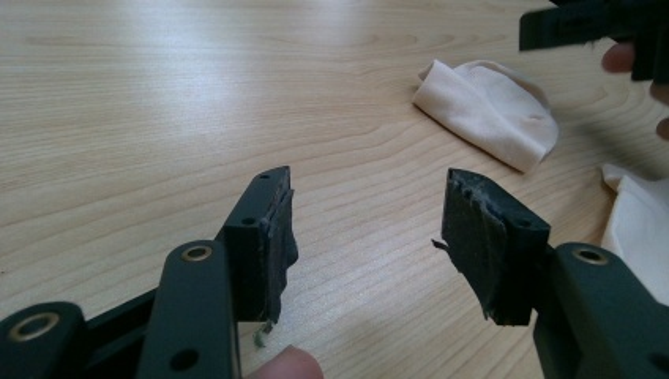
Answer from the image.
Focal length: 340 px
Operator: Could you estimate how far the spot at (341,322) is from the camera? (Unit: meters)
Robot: 0.115 m
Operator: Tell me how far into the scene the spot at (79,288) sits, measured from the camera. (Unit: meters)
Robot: 0.100 m
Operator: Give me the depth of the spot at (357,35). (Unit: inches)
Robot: 10.2 in
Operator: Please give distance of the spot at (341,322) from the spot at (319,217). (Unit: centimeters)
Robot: 4.3 cm
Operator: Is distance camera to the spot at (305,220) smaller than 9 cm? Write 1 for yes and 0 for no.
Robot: 0
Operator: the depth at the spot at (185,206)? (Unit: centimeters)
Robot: 12.7 cm
